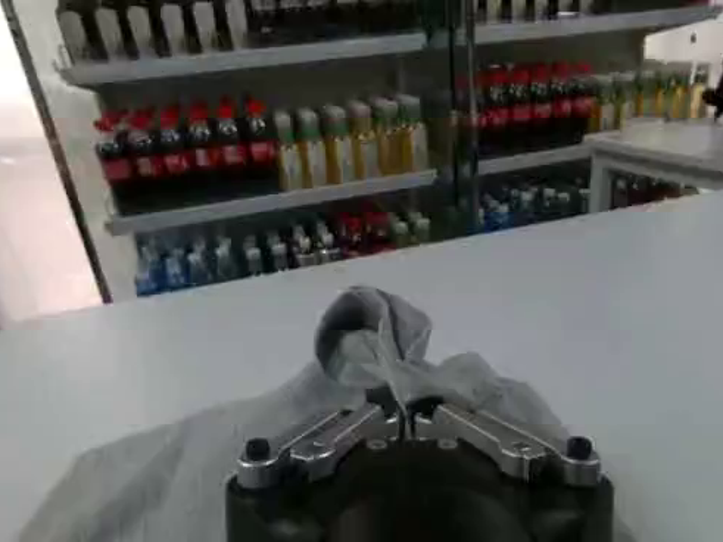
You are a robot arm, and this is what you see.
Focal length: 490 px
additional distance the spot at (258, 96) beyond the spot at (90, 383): 1.10 meters
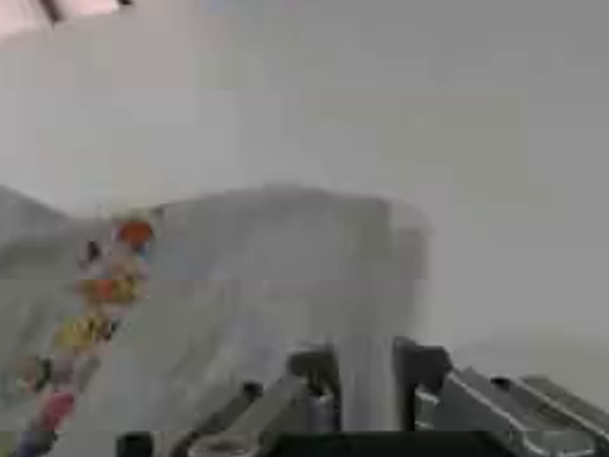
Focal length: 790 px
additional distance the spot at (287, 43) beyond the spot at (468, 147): 0.14 meters
